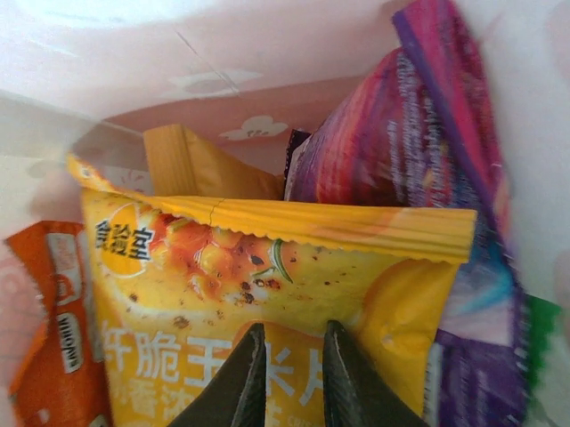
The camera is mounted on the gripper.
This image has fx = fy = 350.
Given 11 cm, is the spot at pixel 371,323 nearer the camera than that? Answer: yes
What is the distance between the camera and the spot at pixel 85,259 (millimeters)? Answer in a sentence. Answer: Relative to the camera, the spot at pixel 85,259 sits at a depth of 142 mm.
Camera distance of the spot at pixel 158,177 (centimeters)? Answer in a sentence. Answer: Measured from the camera, the spot at pixel 158,177 is 12 cm away.
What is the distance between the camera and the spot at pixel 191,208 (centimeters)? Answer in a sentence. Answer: The spot at pixel 191,208 sits 10 cm from the camera.
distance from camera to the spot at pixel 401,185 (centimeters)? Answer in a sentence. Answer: In camera coordinates, the spot at pixel 401,185 has a depth of 8 cm.
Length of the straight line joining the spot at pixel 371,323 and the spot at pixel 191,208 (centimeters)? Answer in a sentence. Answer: The real-world distance between the spot at pixel 371,323 and the spot at pixel 191,208 is approximately 6 cm.
